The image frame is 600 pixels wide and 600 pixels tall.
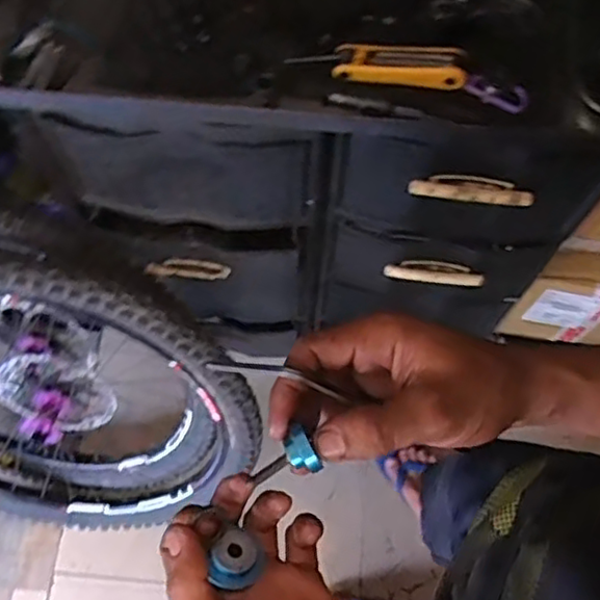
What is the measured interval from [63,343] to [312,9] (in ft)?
2.385

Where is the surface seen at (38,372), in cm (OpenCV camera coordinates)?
(-44.3, 12.3, 114.3)

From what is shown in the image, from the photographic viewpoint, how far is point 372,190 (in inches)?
33.30

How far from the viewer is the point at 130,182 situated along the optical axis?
869 millimetres

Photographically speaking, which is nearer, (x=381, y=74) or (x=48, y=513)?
(x=381, y=74)

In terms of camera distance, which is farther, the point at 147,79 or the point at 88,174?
the point at 88,174

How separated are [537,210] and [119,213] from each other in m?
0.556

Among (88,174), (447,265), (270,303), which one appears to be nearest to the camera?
(88,174)

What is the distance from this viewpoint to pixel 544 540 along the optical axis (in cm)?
39.4

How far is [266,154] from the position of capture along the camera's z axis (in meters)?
0.762

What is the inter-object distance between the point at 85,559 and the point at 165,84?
3.236ft

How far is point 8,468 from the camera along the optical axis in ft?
4.348

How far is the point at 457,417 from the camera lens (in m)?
0.331

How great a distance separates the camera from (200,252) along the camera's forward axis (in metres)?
0.964

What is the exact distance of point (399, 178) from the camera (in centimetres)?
80.6

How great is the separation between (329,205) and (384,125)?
0.223 metres

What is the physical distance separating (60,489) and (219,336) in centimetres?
43.5

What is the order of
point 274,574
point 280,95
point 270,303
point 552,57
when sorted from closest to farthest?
point 274,574 < point 280,95 < point 552,57 < point 270,303

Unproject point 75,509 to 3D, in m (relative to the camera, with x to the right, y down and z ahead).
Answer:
(-0.434, 0.404, 1.303)

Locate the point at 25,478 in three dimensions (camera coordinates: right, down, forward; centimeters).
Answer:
(-54.2, 35.3, 133.1)

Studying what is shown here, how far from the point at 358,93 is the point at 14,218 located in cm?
49.5

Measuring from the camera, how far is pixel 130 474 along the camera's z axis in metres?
1.283

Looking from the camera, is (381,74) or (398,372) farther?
(381,74)
